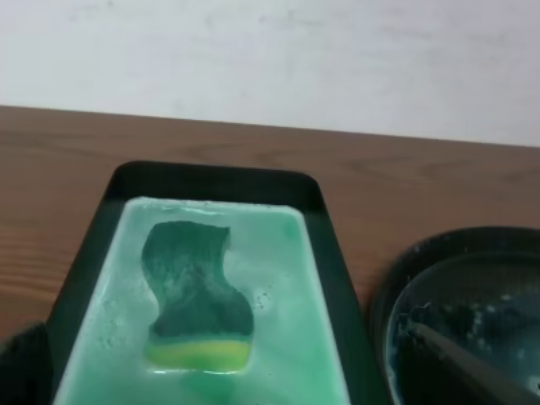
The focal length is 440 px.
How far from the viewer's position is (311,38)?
0.57 m

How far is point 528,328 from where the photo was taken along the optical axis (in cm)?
34.5

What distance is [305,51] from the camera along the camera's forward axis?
580mm

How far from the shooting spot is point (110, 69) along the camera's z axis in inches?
22.49

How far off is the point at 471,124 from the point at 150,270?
53.1cm

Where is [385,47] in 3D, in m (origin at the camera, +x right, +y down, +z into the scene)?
(0.149, -0.203, 0.585)

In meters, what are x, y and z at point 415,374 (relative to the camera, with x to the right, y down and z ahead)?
(0.029, 0.035, 0.093)

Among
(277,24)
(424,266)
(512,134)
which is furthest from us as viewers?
(512,134)

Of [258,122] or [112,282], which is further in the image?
[258,122]

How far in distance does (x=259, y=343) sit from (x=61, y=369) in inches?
4.92

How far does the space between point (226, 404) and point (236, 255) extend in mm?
135

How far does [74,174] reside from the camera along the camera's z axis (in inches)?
17.71

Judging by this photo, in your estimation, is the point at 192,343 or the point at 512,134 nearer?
the point at 192,343

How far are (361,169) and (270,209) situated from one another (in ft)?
0.54

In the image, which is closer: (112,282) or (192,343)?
(192,343)

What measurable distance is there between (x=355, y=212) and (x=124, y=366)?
279 millimetres

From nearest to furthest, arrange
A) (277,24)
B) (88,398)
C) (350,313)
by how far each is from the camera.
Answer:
1. (88,398)
2. (350,313)
3. (277,24)

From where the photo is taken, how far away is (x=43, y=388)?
9.0cm

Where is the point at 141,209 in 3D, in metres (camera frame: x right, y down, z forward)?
(-0.122, 0.007, 0.404)

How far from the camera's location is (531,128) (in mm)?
663

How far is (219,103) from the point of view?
23.98 inches

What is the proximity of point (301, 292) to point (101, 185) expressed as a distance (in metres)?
0.24

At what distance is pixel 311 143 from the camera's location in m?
0.59
